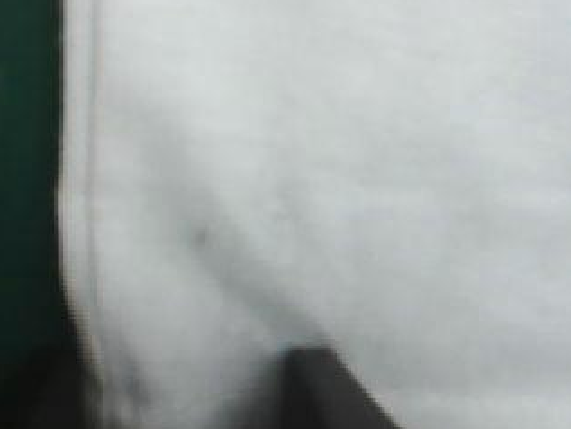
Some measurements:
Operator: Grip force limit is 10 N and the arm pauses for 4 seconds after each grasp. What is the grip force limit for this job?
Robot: The grip force limit is 10 N.
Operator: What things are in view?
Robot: There is a pale, whitish piece of fabric, a dark green area on the left and a black pointed piece at the bottom.
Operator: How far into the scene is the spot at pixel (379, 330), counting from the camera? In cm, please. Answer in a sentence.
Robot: Looking through the camera, the spot at pixel (379, 330) is about 12.1 cm away.
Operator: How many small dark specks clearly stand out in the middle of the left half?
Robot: Just one.
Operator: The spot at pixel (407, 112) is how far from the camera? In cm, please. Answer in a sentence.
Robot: The camera depth at the spot at pixel (407, 112) is 10.8 cm.
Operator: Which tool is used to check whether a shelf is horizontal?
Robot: A spirit level.
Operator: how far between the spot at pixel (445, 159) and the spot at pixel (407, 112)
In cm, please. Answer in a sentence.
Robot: The vector from the spot at pixel (445, 159) to the spot at pixel (407, 112) has a length of 0.8 cm.
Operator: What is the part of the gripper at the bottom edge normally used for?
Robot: It is normally used to grasp and hold things.
